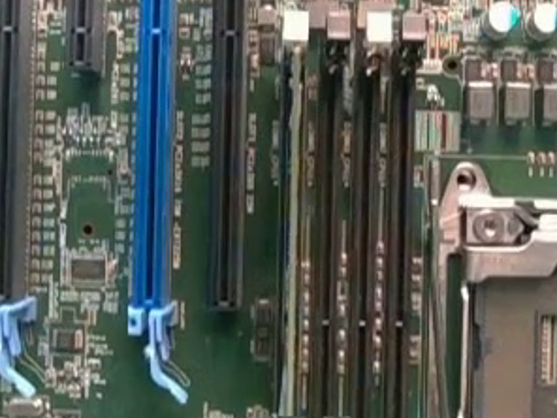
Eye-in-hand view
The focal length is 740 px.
Query: Compute the depth of the spot at pixel (145, 78) in camera coordinates. Roughly is fine. Tell me briefly.
Result: Looks like 8 in.
Query: What is the distance between the spot at pixel (525, 38) and the spot at pixel (397, 409), measured point to point? Roughly is fine. Tell me briefly.
Result: I'd say 4 in.
Query: I want to know how far the spot at pixel (456, 238) is from the camera. Roughly is fine. Tell me briefly.
Result: 8 in or so.
Query: Can you tell how far the spot at pixel (535, 304) is from the camera? Roughly is fine. Tell me briefly.
Result: 8 in or so.
Query: For this image, determine the depth of the spot at pixel (324, 236). Roughly is fine. Tell me briefly.
Result: Roughly 8 in from the viewpoint.
Query: How far do you reckon the spot at pixel (535, 304) is from the spot at pixel (145, 78)? Roughly is fine. Tell me briefly.
Result: Roughly 5 in in a straight line.
